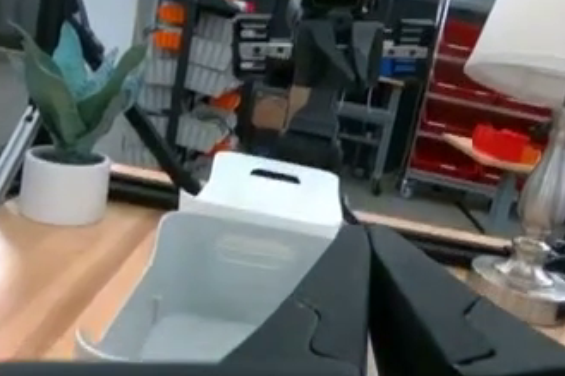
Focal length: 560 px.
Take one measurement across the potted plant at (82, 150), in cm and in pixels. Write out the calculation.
Physical span ≈ 21.9 cm
Opposite edges: (81, 48), (83, 223)
Span in pixels = √((83 − 81)² + (223 − 48)²) = 175 px
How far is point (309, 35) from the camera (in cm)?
46.1
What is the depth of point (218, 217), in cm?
40.2
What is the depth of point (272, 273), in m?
0.410
